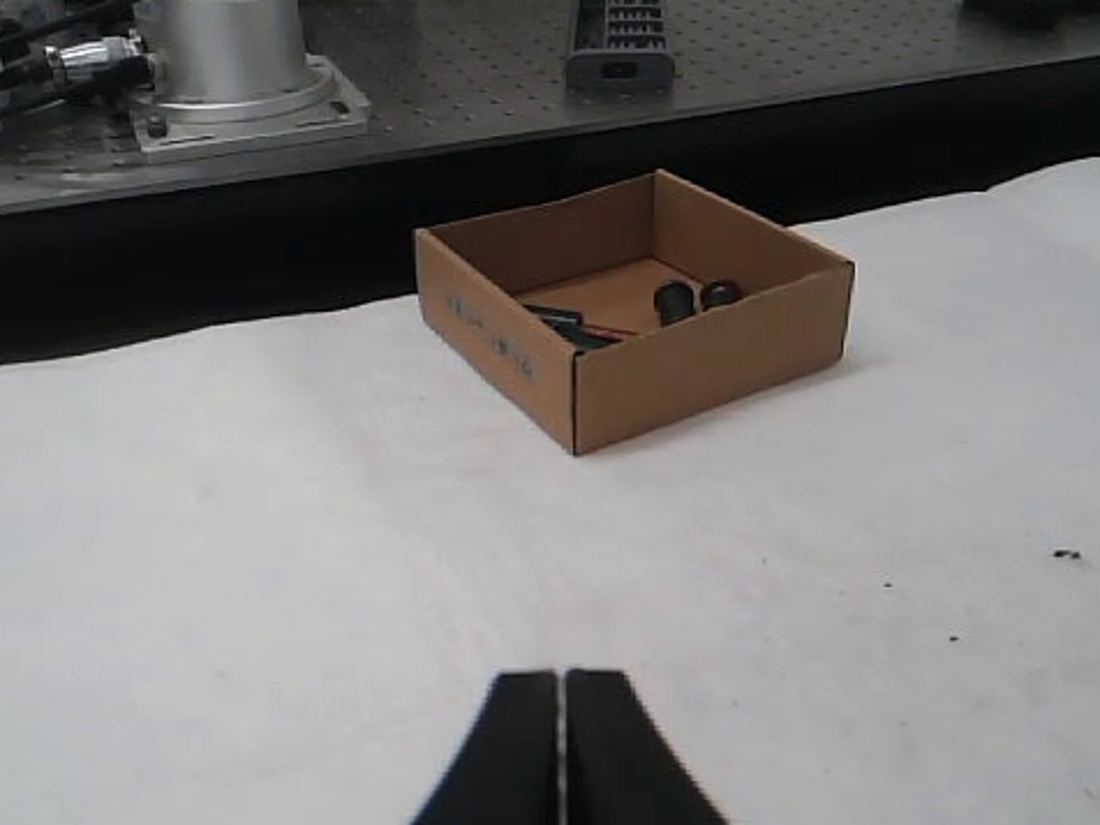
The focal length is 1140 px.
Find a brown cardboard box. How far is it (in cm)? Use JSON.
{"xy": [597, 253], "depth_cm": 61.5}
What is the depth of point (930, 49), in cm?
77.4
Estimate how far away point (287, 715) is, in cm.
36.0
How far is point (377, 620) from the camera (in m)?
0.40
